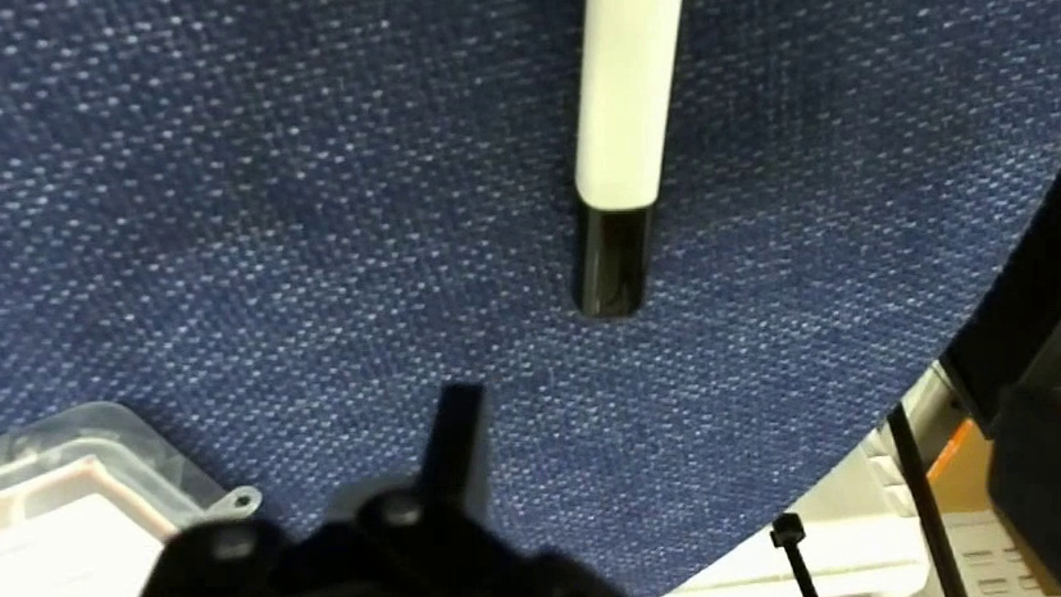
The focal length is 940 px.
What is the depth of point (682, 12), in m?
0.20
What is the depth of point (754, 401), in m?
0.30
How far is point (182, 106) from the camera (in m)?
0.19
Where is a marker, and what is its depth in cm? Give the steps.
Position in the image: (634, 42)
Opposite edges: (580, 77), (671, 85)
Size in the image = √((671 − 580)² + (85 − 77)²) = 91 px
True size ≈ 1.9 cm
Distance from the camera = focal length × true size ÷ size in the image = 940 × 1.9 ÷ 91 = 19.6 cm
